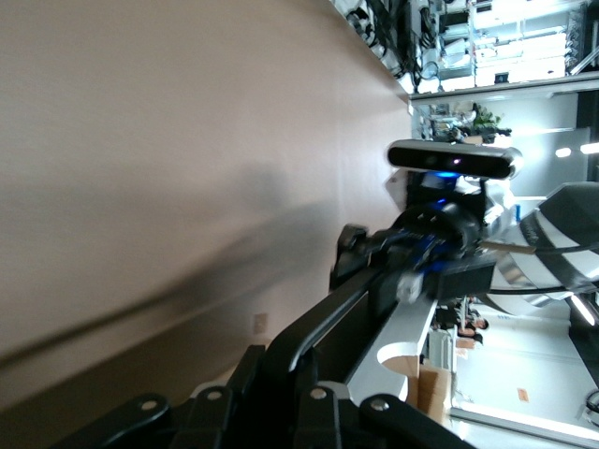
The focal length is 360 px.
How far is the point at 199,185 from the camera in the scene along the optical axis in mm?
327

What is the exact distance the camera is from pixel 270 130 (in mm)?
437

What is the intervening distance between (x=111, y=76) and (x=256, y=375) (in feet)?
0.73

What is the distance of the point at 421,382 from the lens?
0.35m

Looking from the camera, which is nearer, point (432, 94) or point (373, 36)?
point (373, 36)

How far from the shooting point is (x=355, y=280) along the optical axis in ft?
0.71

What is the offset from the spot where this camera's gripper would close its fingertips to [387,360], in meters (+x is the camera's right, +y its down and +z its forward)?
(0.060, 0.015, 0.047)

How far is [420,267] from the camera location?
259 millimetres

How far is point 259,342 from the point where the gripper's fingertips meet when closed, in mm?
279

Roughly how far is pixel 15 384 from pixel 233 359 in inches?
8.28

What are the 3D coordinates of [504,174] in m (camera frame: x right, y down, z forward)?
(0.149, -0.040, 0.265)

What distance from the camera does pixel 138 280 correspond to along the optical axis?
271mm

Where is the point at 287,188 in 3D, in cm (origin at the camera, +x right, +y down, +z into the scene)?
(-1.9, -5.3, 48.1)

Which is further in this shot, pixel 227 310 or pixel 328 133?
pixel 328 133

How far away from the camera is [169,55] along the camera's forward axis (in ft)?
0.95

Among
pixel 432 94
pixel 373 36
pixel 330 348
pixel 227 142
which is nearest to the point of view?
pixel 330 348

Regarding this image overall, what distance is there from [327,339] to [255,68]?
0.32 metres

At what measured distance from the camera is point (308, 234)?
21.54 inches

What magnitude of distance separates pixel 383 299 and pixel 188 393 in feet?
0.67

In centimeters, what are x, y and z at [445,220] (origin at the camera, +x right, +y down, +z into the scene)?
(11.1, -0.6, 27.9)

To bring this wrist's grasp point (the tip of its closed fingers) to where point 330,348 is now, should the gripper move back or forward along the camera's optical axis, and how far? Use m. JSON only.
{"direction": "forward", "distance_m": 0.028}

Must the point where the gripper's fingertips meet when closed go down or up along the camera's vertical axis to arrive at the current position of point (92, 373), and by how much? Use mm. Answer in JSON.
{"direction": "down", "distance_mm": 34}

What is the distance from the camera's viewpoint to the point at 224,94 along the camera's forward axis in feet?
1.16

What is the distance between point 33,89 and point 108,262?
112 millimetres

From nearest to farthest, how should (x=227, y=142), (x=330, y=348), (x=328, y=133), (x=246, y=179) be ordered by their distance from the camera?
(x=330, y=348), (x=227, y=142), (x=246, y=179), (x=328, y=133)

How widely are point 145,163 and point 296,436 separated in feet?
0.78

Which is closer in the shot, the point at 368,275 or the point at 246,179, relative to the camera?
the point at 368,275
